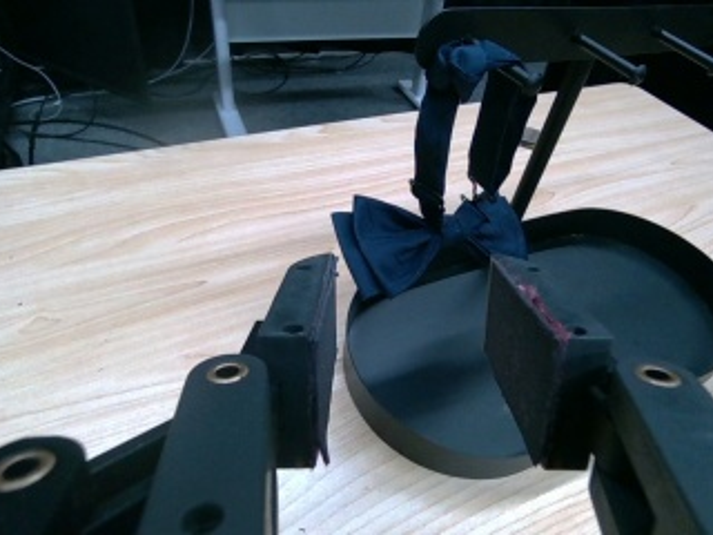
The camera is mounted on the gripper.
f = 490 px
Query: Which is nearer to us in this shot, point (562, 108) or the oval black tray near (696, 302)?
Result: Point (562, 108)
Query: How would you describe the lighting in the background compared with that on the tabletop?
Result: The background is considerably darker than the brightly lit tabletop.
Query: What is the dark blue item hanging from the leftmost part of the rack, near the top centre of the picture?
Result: It is a bow tie with an adjustable neck strap.
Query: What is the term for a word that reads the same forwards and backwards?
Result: Such a word is called a palindrome.
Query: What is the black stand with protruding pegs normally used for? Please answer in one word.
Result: Hanging
